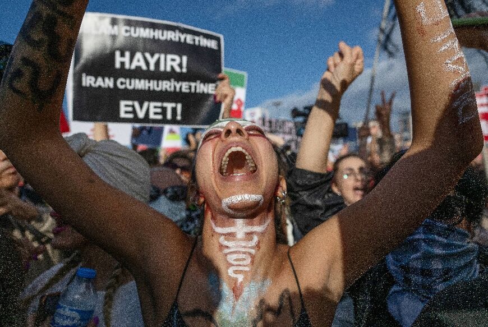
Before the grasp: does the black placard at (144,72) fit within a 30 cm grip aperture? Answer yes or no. No.
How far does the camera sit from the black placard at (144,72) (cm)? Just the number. 183.4
